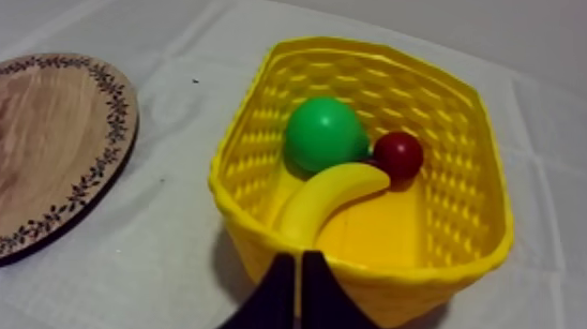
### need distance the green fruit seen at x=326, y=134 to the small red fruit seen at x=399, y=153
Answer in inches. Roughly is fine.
About 3 inches.

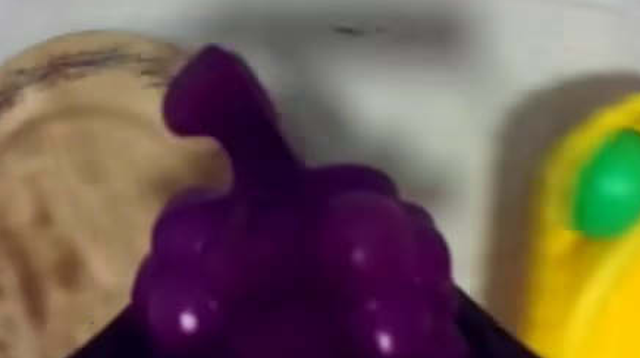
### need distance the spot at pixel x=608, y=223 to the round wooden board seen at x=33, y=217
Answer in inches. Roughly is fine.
About 14 inches.

